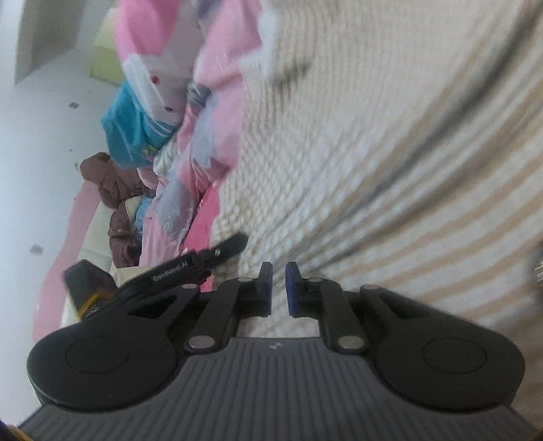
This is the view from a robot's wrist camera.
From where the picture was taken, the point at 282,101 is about 11.3 inches away.
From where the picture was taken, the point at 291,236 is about 7.5 inches away.
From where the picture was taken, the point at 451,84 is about 3.9 inches away.
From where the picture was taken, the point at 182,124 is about 24.7 inches away.
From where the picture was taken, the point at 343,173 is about 6.1 inches away.
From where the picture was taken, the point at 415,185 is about 4.3 inches away.
